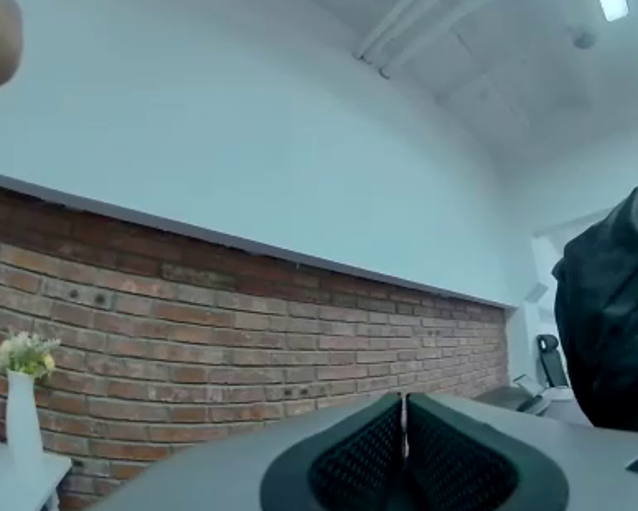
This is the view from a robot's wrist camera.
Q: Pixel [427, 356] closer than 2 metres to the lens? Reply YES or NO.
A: YES
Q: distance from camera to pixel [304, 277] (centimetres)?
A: roughly 96.9 centimetres
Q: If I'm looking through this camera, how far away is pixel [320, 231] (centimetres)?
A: roughly 92.1 centimetres
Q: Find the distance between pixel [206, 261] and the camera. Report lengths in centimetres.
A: roughly 82.7 centimetres
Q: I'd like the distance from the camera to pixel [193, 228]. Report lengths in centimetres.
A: roughly 73.7 centimetres
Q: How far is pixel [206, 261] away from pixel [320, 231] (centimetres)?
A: roughly 39.4 centimetres
